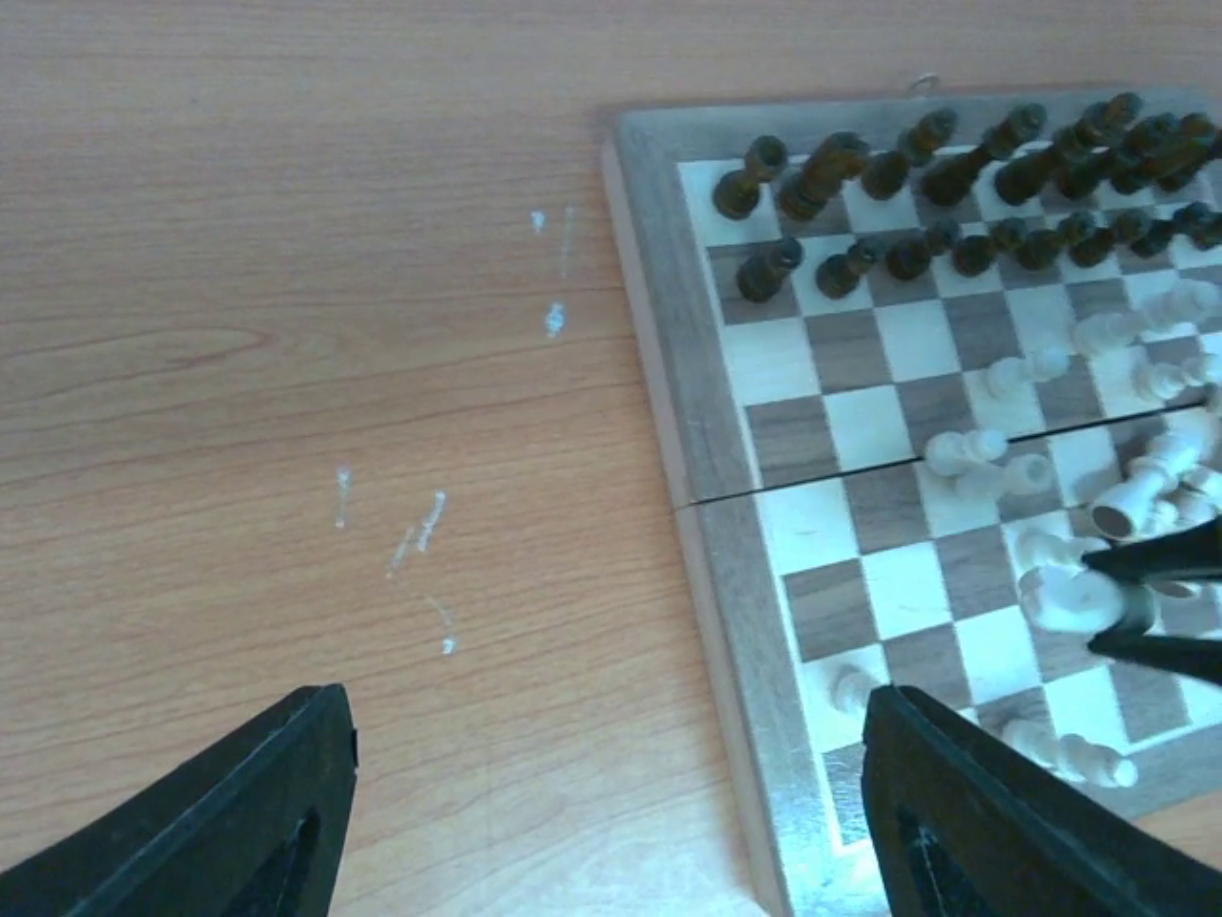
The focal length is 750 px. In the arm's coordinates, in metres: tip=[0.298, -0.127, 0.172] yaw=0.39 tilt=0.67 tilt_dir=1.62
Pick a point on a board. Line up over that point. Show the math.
Board: pixel (833, 554)
Going straight down, the gripper lands at: (485, 656)
Error right in the picture: about 0.115 m
Error up in the picture: about 0.034 m
Picture right, in the arm's axes = (cos(yaw), sin(yaw)) = (cos(0.39), sin(0.39)) = (0.925, 0.380)
Picture up, in the arm's axes = (-sin(yaw), cos(yaw)) = (-0.380, 0.925)
Move = error right * picture right + error up * picture up = 0.115 * (0.925, 0.380) + 0.034 * (-0.380, 0.925) = (0.093, 0.075) m
Goal = tip + move = (0.298, -0.127) + (0.093, 0.075) = (0.391, -0.052) m
Distance to move = sqrt(0.093^2 + 0.075^2) = 0.119 m
Lined up to begin with (within 0.02 m)? 0.119 >= 0.02, so no
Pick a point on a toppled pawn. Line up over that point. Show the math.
Toppled pawn: pixel (736, 195)
Going straight down, the gripper lands at: (485, 656)
Error right in the picture: about 0.079 m
Error up in the picture: about 0.157 m
Picture right, in the arm's axes = (cos(yaw), sin(yaw)) = (cos(0.39), sin(0.39)) = (0.925, 0.380)
Picture up, in the arm's axes = (-sin(yaw), cos(yaw)) = (-0.380, 0.925)
Move = error right * picture right + error up * picture up = 0.079 * (0.925, 0.380) + 0.157 * (-0.380, 0.925) = (0.013, 0.175) m
Goal = tip + move = (0.298, -0.127) + (0.013, 0.175) = (0.311, 0.048) m
Distance to move = sqrt(0.013^2 + 0.175^2) = 0.175 m
Lined up to begin with (within 0.02 m)? 0.175 >= 0.02, so no
